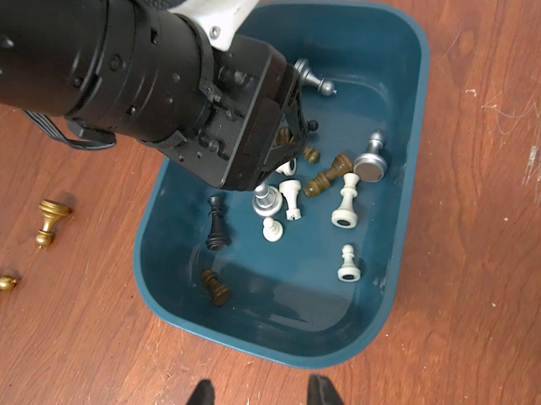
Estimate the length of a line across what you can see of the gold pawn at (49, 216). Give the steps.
Real size ≈ 3.9 cm
Edges: (35, 239), (58, 203)
Size in pixels = sqrt((58 - 35)^2 + (239 - 203)^2) = 43 px
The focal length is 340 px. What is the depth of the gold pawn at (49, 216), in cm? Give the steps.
Depth = focal length * real size / size in pixels = 340 * 3.9 / 43 = 30.8 cm
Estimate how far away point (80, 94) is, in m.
0.12
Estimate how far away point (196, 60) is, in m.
0.15
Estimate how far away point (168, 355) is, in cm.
26.0
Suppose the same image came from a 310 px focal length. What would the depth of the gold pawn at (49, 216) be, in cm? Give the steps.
Depth = focal length * real size / size in pixels = 310 * 3.9 / 43 = 28.1 cm
